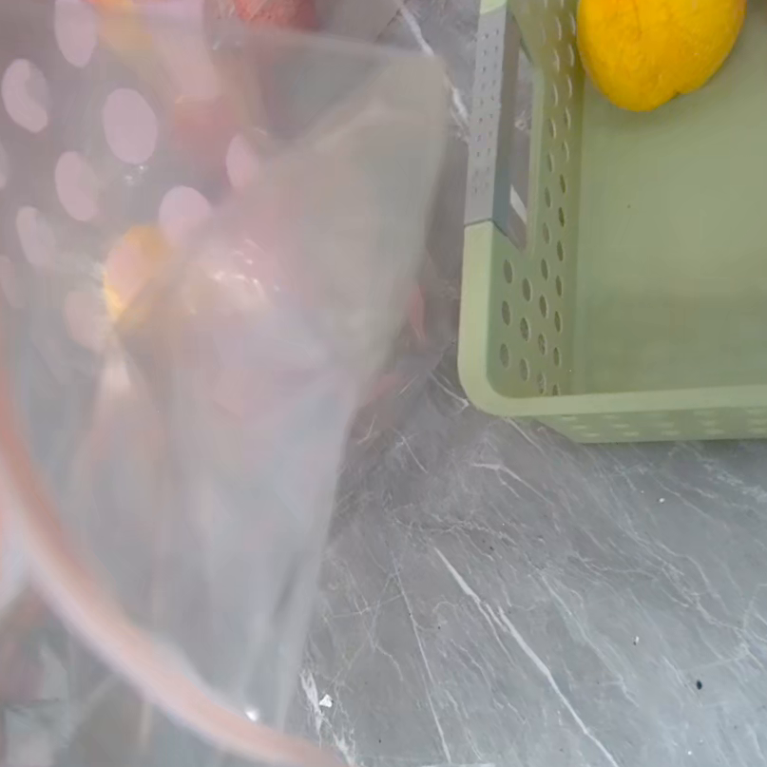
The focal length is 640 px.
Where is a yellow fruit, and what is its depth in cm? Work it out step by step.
Location: (661, 5)
Edge pixels: (578, 11), (744, 11)
Apparent span = 744 - 578 = 166 px
Physical span ≈ 6.1 cm
Distance = focal length * physical span / apparent span = 640 * 6.1 / 166 = 23.5 cm
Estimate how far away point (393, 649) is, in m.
0.30
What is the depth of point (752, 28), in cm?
26.4
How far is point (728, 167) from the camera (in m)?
0.26
